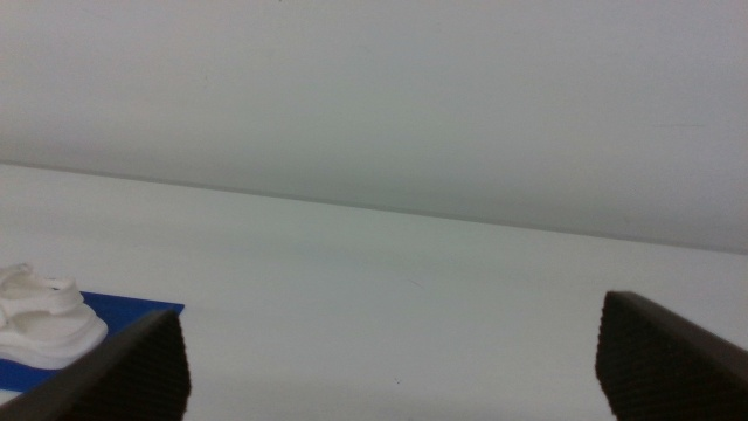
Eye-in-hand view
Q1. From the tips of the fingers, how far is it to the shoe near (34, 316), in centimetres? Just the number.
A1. 32.5

